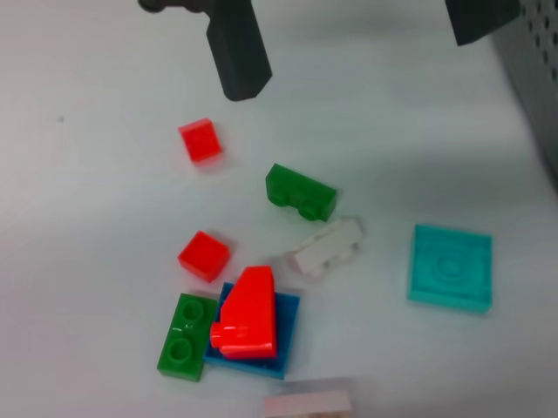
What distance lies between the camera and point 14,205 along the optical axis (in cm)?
24.5

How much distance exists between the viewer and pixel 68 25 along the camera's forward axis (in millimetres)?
307

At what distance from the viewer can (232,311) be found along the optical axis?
19.1cm

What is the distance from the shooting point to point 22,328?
21.5 centimetres

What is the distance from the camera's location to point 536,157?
0.25 meters

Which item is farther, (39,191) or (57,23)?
(57,23)

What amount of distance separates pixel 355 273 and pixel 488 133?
0.10 m

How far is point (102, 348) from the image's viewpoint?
21.0cm

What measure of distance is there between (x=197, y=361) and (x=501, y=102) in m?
0.19

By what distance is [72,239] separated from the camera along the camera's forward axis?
0.23m

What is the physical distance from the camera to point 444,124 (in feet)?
0.86

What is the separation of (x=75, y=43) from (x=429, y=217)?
0.22m

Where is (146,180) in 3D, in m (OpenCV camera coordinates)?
(-0.065, -0.015, 0.250)

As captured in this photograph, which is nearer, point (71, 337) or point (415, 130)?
point (71, 337)

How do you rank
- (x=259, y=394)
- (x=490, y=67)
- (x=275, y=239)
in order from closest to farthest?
(x=259, y=394), (x=275, y=239), (x=490, y=67)

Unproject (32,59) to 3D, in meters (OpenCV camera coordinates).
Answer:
(-0.138, -0.084, 0.294)

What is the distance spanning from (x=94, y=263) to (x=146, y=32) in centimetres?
14.4

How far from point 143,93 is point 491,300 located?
19.6cm

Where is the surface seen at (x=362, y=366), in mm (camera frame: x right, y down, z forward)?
(30, 59, 204)

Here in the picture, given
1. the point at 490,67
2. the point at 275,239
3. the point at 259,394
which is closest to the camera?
the point at 259,394

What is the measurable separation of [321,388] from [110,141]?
0.16m

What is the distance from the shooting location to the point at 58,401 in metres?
0.20

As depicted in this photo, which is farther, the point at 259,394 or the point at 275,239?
the point at 275,239
